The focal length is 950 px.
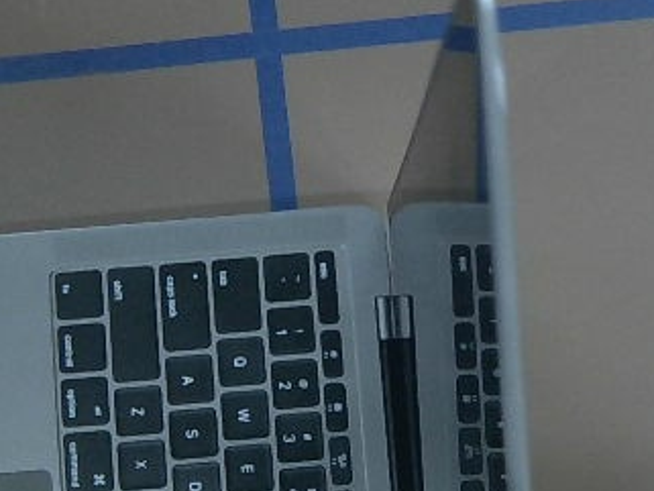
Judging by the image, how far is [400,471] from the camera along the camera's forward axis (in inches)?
13.39

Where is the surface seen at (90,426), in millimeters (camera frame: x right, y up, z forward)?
(-85, -66, 354)

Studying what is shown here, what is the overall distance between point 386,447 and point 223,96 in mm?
145

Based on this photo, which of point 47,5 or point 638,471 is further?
point 47,5

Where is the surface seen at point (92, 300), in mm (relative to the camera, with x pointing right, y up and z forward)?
(-85, -21, 359)

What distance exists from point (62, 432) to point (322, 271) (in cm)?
11.1

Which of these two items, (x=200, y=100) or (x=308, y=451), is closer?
(x=308, y=451)

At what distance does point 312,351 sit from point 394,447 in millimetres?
46

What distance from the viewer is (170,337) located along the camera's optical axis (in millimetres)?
354

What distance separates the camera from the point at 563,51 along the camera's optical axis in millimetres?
356

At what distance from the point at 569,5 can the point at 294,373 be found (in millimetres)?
173

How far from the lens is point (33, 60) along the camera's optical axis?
1.239ft

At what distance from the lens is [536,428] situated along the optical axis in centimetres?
34.0

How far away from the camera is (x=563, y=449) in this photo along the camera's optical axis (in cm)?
33.7

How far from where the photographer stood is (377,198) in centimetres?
35.7

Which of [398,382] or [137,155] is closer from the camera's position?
[398,382]

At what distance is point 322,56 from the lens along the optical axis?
0.366m

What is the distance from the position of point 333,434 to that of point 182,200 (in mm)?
104

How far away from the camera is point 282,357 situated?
34.9 centimetres

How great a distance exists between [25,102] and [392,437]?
0.185 m

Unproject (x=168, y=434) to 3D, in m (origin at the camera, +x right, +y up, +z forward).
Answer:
(-0.057, -0.069, 0.350)
